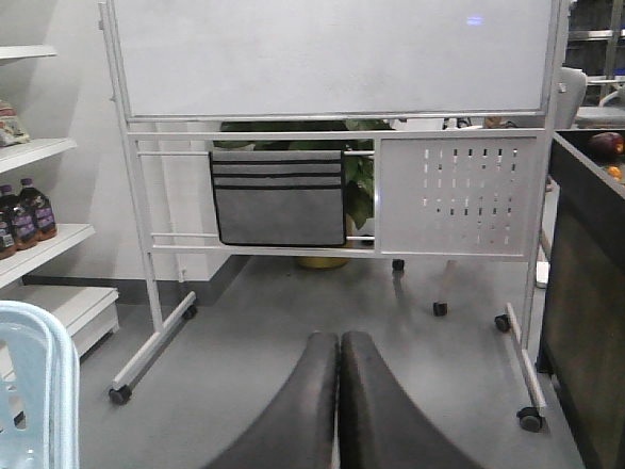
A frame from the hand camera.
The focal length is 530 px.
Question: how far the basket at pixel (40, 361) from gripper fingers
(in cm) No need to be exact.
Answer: ~31 centimetres.

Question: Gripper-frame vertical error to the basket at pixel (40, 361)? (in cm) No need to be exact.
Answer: Down 13 centimetres.

